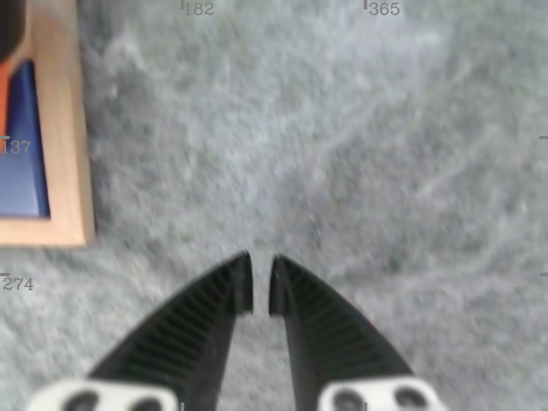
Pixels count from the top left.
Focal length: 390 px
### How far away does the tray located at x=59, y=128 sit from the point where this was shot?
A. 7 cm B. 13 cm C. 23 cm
B

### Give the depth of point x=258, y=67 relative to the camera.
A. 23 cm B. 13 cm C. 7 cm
B

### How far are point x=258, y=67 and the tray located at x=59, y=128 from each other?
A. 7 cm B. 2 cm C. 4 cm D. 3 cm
A

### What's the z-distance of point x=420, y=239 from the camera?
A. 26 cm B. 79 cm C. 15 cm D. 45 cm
C

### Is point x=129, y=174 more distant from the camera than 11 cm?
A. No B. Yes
B

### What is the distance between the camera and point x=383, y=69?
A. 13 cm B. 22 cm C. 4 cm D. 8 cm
A

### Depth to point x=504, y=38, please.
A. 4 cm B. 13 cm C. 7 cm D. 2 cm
B

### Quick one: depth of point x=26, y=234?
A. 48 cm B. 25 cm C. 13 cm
C

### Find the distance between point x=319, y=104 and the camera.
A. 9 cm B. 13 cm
B

